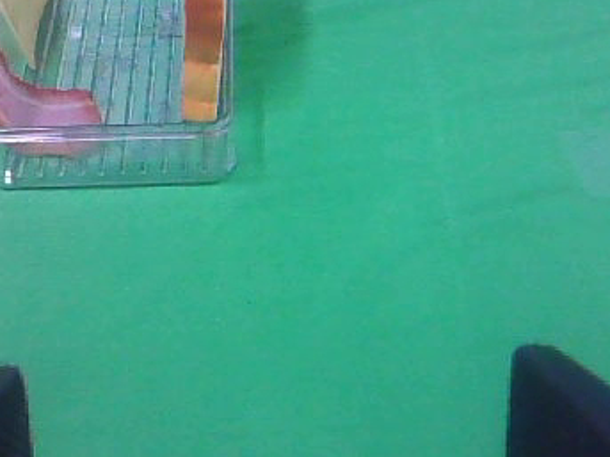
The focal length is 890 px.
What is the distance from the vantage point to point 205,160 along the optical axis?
1.497 ft

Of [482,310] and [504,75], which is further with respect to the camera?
[504,75]

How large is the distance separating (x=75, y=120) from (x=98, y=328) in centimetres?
13.4

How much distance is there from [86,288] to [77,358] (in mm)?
38

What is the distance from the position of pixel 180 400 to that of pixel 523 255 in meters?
0.18

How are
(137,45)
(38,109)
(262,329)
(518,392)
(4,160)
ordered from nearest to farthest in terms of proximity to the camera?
(518,392) → (262,329) → (4,160) → (38,109) → (137,45)

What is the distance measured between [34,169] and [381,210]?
18.1cm

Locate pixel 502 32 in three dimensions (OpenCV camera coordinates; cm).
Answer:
(11.9, -11.8, 54.1)

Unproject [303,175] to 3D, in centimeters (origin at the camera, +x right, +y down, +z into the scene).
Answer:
(-0.1, -2.8, 46.8)

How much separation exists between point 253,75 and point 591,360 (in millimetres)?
241

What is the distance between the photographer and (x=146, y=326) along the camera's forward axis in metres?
0.41

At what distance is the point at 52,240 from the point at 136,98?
0.11m

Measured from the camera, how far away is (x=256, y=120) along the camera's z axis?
49.3cm

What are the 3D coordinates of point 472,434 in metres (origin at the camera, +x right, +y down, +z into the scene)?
(0.069, 0.086, 0.381)

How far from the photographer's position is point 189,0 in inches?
16.75

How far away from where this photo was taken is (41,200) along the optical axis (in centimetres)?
45.5

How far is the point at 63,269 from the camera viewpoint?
0.43 metres

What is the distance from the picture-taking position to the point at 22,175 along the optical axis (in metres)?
0.46

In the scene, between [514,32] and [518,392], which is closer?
[518,392]

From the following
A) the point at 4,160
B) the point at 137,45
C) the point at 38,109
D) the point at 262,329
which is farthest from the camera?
the point at 137,45

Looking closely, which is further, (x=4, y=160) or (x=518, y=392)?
(x=4, y=160)

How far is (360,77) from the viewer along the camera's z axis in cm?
51.5

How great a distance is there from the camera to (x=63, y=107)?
1.603ft
